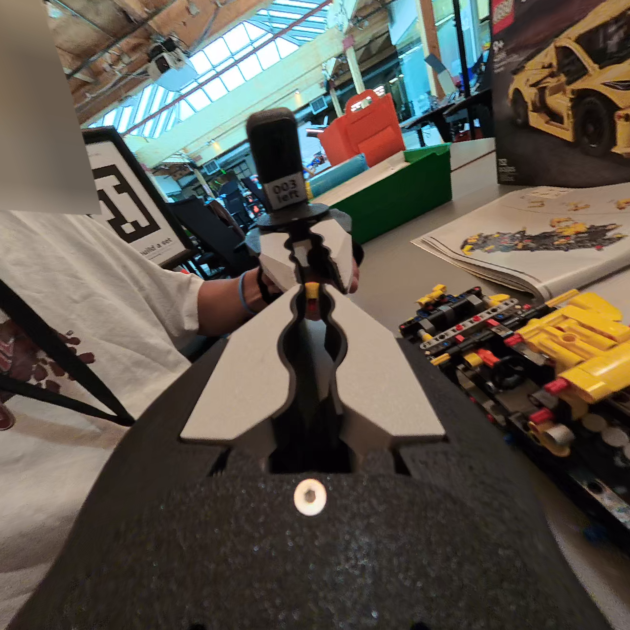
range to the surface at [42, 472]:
20.2 centimeters
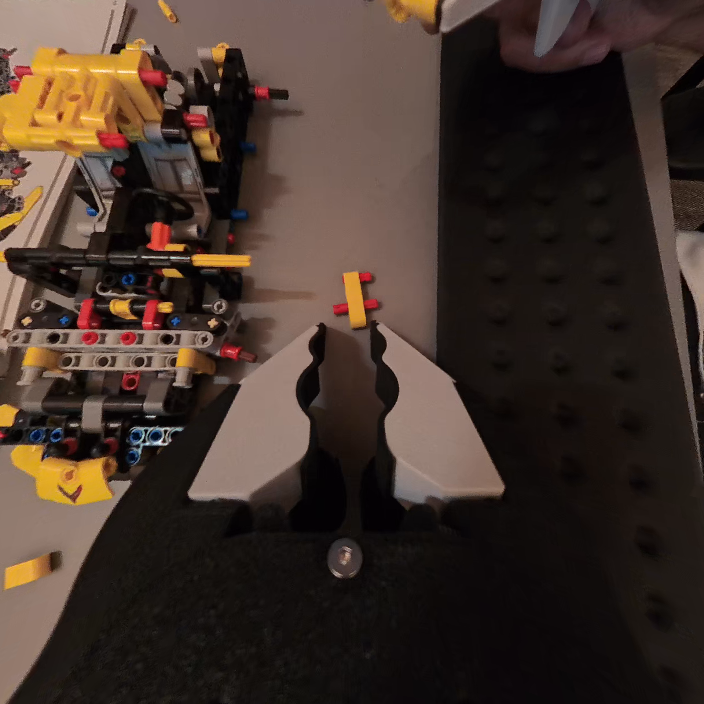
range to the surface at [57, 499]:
11.1 centimeters
